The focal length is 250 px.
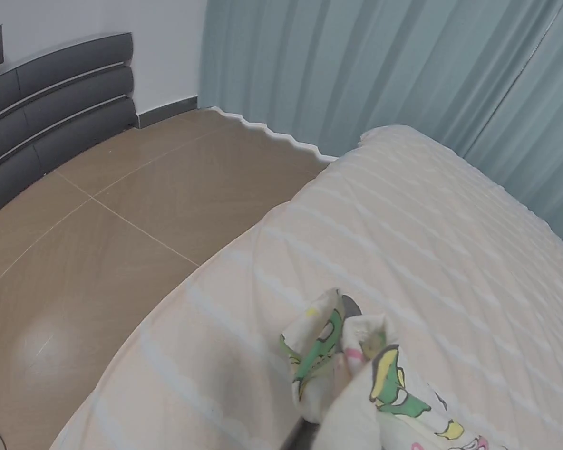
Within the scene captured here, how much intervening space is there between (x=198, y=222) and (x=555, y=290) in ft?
3.984

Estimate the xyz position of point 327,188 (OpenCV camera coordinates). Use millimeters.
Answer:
(86, -71, 469)

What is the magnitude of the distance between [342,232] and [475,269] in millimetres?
278

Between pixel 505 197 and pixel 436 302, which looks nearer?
pixel 436 302

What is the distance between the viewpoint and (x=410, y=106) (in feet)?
3.586

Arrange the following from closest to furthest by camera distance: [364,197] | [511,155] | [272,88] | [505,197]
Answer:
[364,197], [505,197], [511,155], [272,88]

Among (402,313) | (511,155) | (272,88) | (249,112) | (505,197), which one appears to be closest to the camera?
(402,313)

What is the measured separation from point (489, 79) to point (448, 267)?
1.093 meters

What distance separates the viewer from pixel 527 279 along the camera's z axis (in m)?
0.394

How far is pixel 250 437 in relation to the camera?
161 mm

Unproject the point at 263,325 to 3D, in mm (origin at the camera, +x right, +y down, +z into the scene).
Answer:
(-21, 102, 243)

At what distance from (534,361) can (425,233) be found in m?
0.320

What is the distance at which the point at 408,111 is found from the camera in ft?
3.644

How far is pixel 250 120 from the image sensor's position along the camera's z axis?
1.627 metres

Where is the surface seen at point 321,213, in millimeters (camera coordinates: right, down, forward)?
(65, -20, 405)

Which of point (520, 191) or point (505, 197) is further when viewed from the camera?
point (520, 191)

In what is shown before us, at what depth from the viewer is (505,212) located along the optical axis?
24.83 inches

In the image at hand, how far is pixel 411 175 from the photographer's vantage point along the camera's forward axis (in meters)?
0.600

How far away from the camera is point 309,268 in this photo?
0.312m

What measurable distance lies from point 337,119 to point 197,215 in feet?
2.966

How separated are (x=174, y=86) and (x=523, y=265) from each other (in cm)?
196.0

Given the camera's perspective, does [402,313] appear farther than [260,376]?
Yes

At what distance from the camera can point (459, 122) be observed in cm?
99.2
